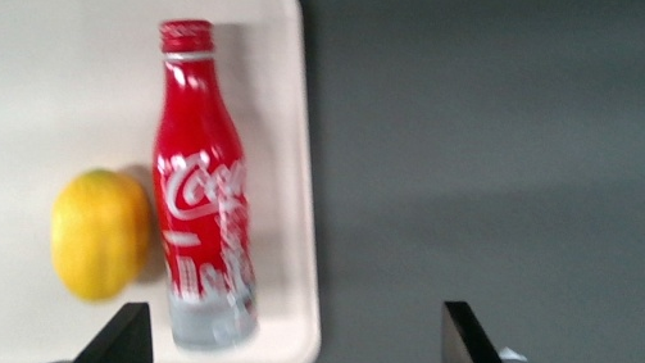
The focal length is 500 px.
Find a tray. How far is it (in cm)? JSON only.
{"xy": [36, 73], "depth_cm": 30.6}
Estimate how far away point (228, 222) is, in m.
0.27
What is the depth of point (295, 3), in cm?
29.0
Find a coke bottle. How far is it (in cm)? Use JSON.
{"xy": [198, 167], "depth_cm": 26.1}
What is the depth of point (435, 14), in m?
0.29
